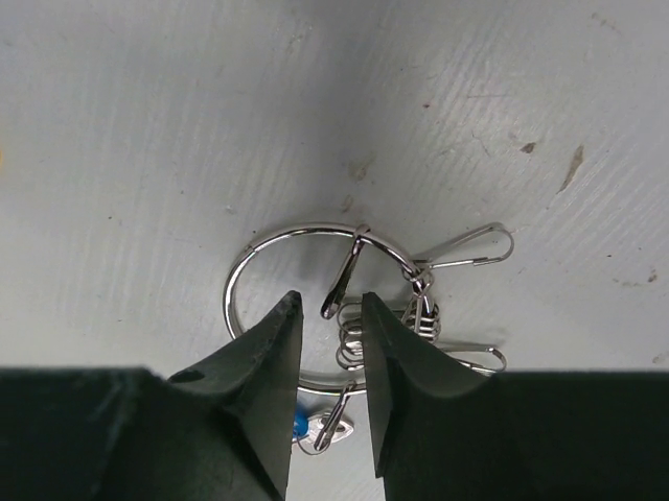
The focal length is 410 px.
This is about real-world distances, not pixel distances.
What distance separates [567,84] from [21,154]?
0.177m

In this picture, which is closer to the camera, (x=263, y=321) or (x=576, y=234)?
(x=263, y=321)

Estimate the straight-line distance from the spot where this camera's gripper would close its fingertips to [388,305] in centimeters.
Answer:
2.4

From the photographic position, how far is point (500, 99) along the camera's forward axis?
12.1 cm

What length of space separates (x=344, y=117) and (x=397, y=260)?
0.053 m

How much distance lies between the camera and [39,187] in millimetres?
143

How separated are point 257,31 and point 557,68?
87 mm

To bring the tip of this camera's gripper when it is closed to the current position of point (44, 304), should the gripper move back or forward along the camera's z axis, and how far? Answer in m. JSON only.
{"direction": "forward", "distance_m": 0.021}

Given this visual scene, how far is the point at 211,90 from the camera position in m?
0.124

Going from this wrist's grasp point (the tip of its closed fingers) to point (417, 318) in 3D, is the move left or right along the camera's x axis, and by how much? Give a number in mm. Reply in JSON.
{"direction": "right", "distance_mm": 33}

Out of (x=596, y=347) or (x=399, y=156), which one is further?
(x=596, y=347)

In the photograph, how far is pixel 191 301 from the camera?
165mm

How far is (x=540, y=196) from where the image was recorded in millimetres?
135

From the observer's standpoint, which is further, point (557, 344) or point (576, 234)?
point (557, 344)

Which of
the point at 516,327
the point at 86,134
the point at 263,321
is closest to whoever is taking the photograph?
the point at 263,321

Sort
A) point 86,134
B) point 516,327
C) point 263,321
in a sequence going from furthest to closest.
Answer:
1. point 516,327
2. point 86,134
3. point 263,321

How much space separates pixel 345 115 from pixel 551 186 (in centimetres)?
7.1

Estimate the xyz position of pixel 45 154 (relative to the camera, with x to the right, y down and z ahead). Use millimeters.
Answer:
(-99, -34, 137)

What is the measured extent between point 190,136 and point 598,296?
0.158 metres

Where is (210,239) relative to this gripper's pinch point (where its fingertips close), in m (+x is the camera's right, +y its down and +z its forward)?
(-0.045, -0.023, 0.001)

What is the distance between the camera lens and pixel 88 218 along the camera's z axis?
0.149 metres

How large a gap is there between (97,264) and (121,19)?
0.090 metres

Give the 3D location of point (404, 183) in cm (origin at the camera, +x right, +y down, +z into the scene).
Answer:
(2.3, -2.3, 13.5)

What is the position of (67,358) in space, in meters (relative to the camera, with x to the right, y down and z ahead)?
(-0.124, 0.048, 0.185)

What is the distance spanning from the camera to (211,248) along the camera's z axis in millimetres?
152

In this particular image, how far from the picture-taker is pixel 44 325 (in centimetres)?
17.6

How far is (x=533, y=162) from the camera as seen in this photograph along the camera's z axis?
0.424ft
